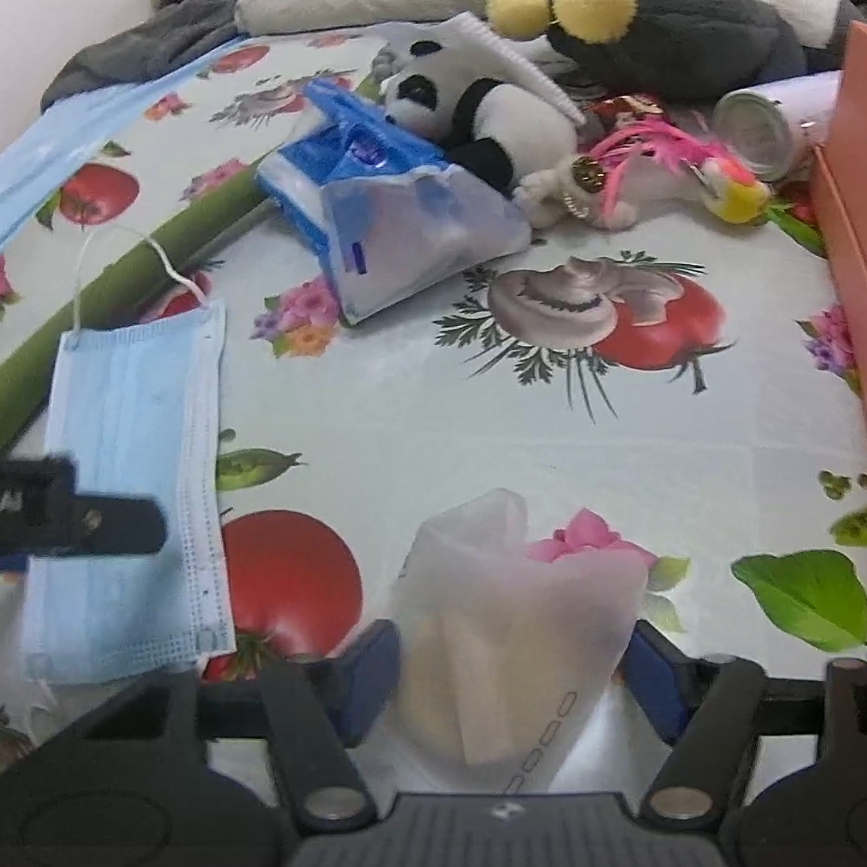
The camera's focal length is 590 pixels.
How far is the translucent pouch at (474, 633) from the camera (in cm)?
16.1
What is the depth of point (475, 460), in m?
0.210
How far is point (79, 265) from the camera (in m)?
0.290
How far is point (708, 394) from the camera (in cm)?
21.8
